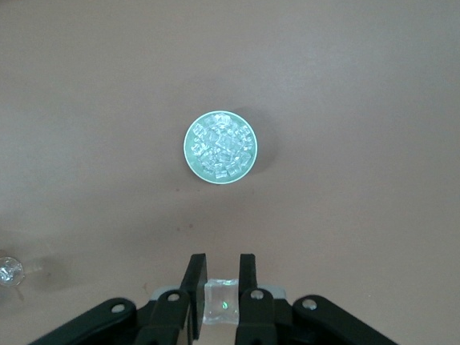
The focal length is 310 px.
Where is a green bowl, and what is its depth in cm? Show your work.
Location: (195, 165)
Opposite edges: (183, 147), (256, 147)
Size in the image = 256 - 183 = 73 px
Actual size ≈ 13.5 cm
Distance from the camera = focal length * actual size / size in the image = 310 * 13.5 / 73 = 57.3 cm
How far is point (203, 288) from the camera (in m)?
0.14
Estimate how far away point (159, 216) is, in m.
0.64
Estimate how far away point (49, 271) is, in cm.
66.7
